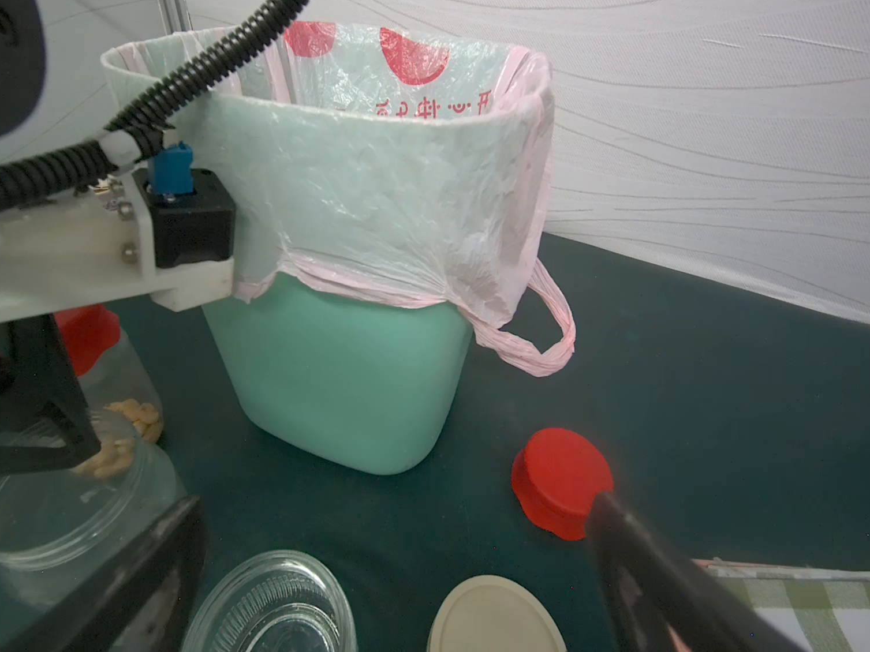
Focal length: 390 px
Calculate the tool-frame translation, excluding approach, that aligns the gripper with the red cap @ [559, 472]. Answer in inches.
right 4.8 inches, down 5.9 inches
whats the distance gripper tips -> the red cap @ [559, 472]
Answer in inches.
9.4 inches
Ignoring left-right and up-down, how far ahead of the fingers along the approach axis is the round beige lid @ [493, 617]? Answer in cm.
6.7 centimeters
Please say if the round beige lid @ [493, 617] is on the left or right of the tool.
right
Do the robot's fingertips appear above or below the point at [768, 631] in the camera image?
above
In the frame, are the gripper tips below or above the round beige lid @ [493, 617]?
above
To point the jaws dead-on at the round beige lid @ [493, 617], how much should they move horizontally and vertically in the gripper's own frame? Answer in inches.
right 2.3 inches, down 7.0 inches
